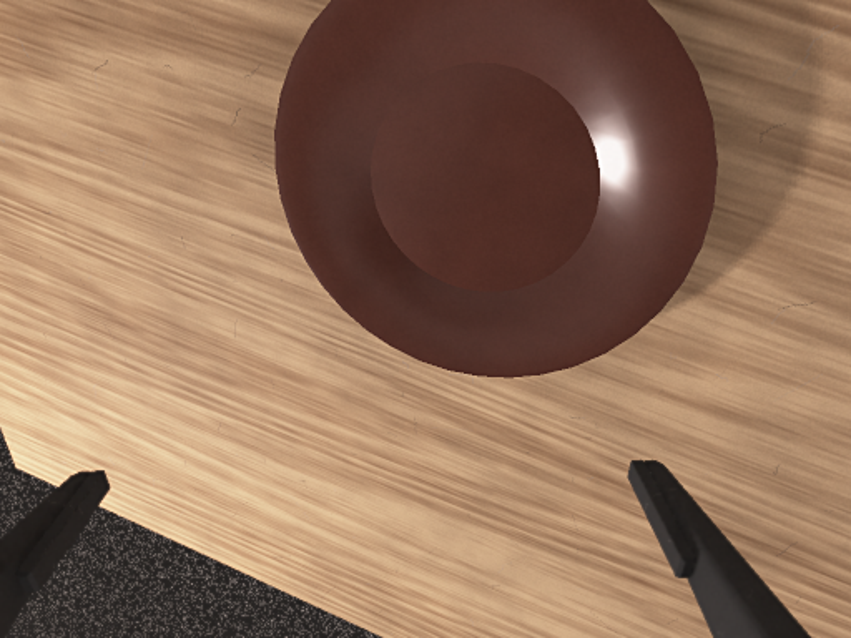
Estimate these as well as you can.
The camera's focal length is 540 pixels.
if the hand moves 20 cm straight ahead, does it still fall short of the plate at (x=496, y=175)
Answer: No
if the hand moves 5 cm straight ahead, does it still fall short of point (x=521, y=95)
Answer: Yes
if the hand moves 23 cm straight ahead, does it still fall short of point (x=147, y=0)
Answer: No
